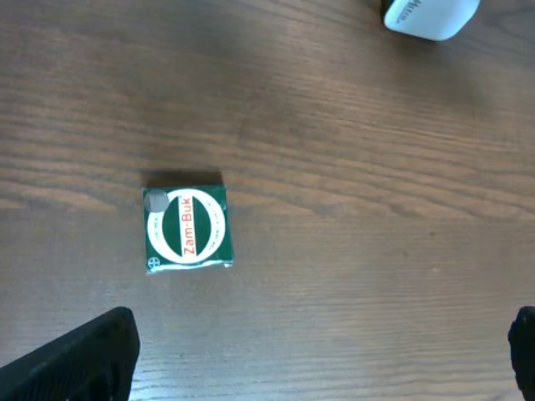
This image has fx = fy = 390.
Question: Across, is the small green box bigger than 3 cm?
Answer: yes

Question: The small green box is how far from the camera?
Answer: about 29.5 cm

